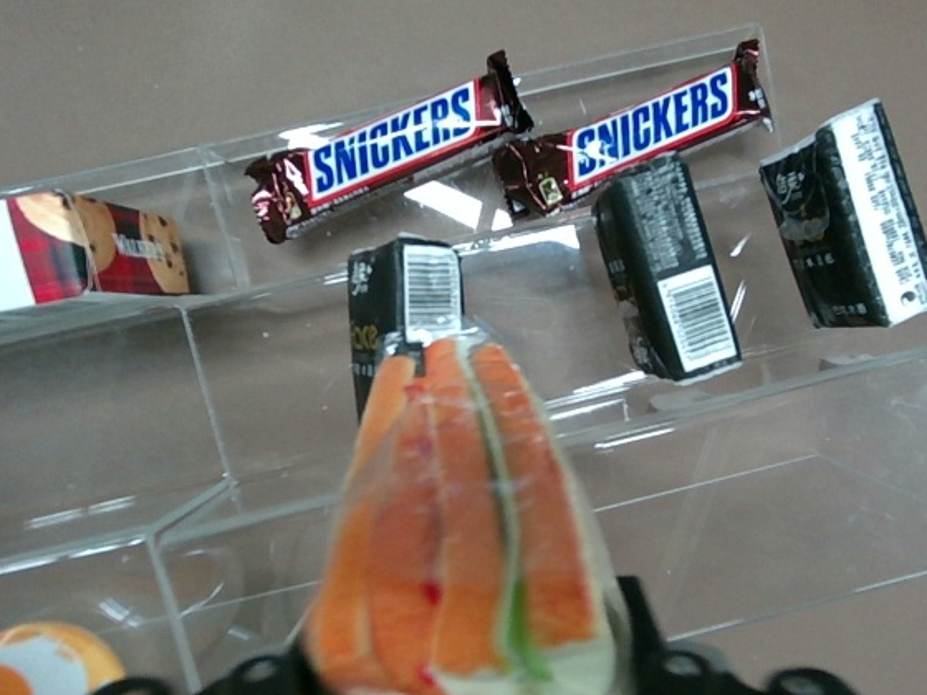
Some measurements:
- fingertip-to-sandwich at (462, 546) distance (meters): 0.04
